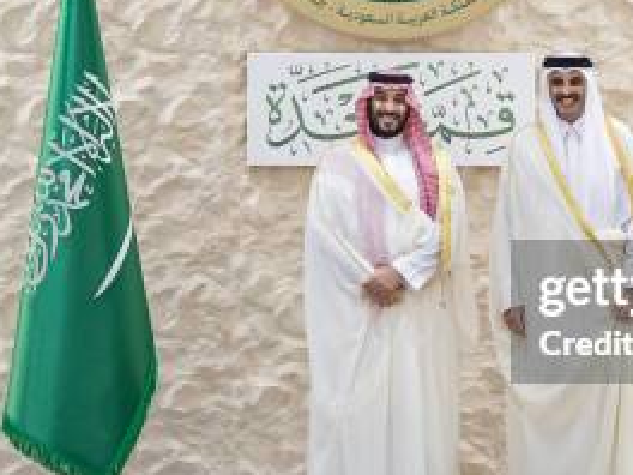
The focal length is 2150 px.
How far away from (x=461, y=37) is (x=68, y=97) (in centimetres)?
118

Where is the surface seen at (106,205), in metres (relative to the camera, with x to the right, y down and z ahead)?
(-0.57, -0.09, 5.88)

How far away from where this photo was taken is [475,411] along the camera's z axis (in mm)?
6267

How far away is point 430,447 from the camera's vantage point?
5675 millimetres

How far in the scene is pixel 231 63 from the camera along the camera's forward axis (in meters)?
6.27

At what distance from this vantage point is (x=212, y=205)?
6280 millimetres

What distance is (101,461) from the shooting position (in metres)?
5.86

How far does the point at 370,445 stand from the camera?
5.62m

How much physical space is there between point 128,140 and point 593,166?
4.62 ft

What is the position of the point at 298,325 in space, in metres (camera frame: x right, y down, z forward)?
(-0.05, 0.25, 6.28)

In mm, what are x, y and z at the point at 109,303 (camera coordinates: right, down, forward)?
(-561, 178, 5854)

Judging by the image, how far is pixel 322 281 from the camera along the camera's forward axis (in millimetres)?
5702

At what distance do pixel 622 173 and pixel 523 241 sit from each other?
32cm

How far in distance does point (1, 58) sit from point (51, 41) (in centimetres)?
15

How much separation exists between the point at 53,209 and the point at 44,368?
16.8 inches

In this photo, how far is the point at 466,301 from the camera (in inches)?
227

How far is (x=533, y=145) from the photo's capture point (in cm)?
576

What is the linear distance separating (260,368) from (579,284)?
1.07 metres
